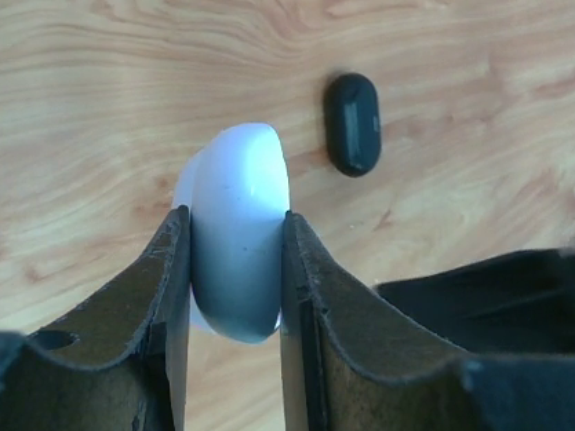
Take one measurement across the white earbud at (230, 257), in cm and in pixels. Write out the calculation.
Real size ≈ 4.8 cm
Edges: (230, 128), (230, 338)
Size in the image = 338 - 128 = 210 px
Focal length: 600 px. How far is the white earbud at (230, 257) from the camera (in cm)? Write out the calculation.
Distance = focal length × real size / size in the image = 600 × 4.8 / 210 = 13.7 cm
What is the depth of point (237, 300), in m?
0.129
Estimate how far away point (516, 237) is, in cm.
58.4
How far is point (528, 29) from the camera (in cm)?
56.4
